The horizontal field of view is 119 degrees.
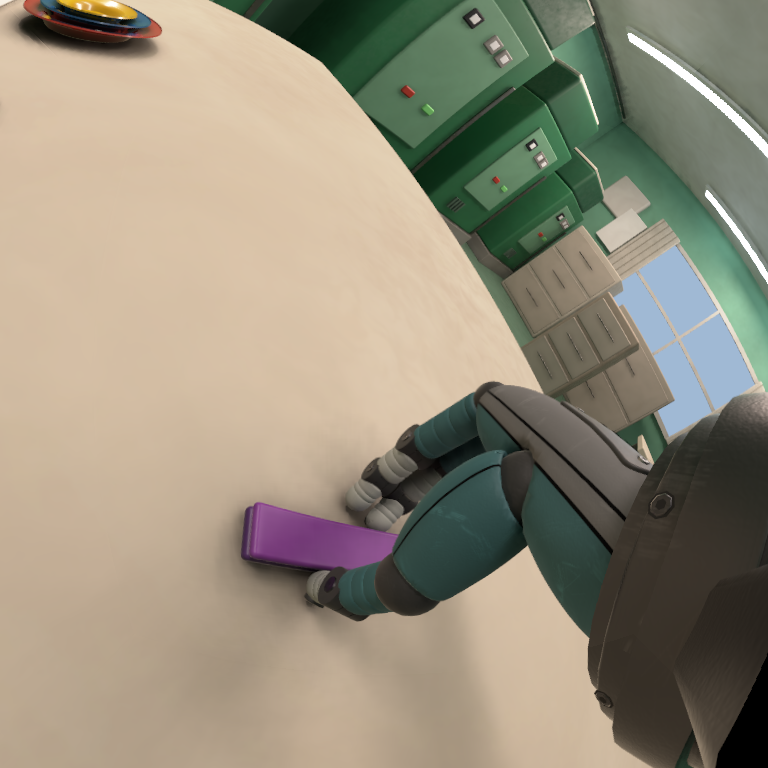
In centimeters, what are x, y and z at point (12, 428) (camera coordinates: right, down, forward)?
(-11.2, 1.3, 7.1)

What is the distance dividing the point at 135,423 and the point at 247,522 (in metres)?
0.051

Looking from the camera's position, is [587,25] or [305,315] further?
[587,25]

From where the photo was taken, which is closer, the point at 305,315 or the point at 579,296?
the point at 305,315

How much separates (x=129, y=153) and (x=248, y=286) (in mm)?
120

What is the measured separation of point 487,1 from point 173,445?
2.663m

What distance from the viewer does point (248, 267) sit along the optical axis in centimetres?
18.4

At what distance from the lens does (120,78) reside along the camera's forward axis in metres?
0.169

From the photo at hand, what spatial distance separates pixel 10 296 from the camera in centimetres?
8.1

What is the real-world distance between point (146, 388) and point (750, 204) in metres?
5.192

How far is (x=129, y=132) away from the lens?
0.515 feet

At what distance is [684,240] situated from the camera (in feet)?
12.583

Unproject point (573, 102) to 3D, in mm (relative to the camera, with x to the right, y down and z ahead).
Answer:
(1771, -2630, 2429)

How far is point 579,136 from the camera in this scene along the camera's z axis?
2.880 metres

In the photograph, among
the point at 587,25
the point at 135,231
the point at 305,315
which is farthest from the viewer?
the point at 587,25

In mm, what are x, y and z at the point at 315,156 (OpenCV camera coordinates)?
(-73, -242, 338)

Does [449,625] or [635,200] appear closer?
[449,625]

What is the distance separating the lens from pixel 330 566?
0.398ft

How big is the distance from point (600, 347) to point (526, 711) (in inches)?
129.89

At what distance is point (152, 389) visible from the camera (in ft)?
0.379

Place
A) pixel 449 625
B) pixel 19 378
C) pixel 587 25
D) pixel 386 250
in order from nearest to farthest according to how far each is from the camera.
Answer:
pixel 19 378 < pixel 449 625 < pixel 386 250 < pixel 587 25

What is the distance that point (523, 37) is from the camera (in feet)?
5.177

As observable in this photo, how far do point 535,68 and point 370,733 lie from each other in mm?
3201
